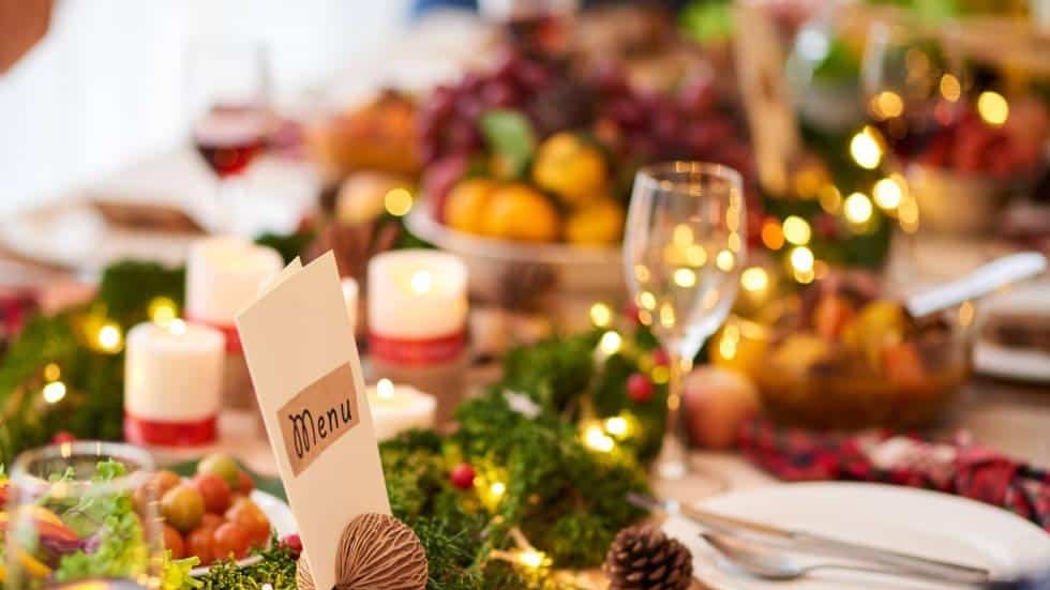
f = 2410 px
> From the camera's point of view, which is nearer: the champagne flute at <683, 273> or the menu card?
menu card
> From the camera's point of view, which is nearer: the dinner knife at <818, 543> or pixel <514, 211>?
dinner knife at <818, 543>
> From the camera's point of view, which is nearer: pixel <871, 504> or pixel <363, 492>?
pixel <363, 492>
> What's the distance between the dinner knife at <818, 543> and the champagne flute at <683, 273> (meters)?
0.2
